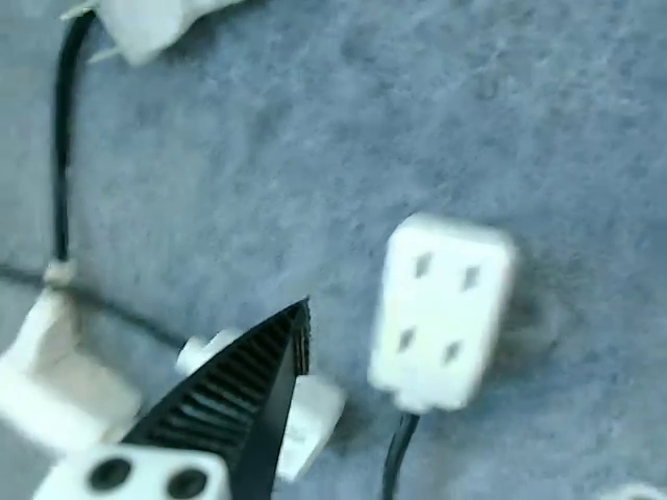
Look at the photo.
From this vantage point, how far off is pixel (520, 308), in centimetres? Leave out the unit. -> 15
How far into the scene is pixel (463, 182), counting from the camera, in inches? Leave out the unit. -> 6
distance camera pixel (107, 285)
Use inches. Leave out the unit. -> 8
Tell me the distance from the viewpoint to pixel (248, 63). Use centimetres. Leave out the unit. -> 16
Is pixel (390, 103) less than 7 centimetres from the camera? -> No
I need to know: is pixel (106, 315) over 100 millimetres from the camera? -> Yes
